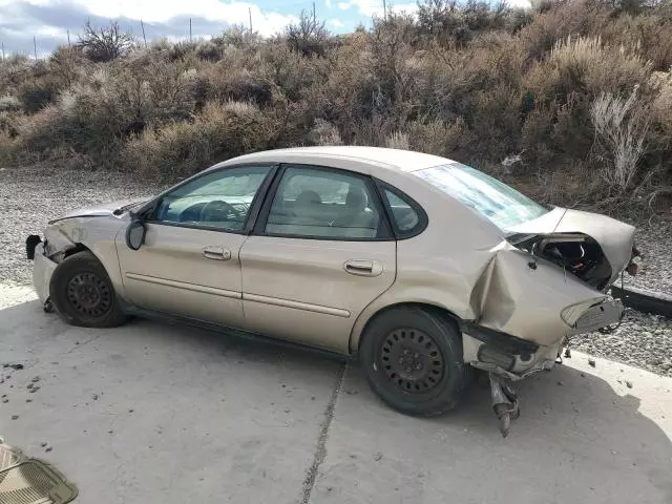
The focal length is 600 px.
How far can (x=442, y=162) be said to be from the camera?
422 cm

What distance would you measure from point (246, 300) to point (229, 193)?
2.66 feet

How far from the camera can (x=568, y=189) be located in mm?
8469

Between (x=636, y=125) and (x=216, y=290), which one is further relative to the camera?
(x=636, y=125)

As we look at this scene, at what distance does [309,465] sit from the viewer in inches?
125

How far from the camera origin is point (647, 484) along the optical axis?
3.04 meters

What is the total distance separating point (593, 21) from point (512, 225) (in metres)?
11.7

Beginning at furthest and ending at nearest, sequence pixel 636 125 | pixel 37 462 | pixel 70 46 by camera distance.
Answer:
pixel 70 46, pixel 636 125, pixel 37 462

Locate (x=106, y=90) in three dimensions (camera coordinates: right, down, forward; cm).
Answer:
(-644, -452, 1677)

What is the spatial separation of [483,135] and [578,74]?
6.21 ft

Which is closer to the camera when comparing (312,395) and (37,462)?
(37,462)

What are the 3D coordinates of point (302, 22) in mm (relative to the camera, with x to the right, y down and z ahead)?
(-1099, -7623, 19859)

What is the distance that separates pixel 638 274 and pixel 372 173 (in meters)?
3.73

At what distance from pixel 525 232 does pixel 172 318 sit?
8.66ft

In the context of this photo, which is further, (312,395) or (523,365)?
(312,395)

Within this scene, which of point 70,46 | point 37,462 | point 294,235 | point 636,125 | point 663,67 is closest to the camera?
point 37,462

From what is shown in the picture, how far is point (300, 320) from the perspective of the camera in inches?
154

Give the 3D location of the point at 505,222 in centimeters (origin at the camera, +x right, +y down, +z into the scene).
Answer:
(102, -18, 359)

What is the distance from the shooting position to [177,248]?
14.1ft

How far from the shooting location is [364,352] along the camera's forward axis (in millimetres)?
3703

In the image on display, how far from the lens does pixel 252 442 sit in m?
3.37

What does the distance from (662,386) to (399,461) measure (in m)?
2.03

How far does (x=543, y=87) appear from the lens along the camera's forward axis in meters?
10.6
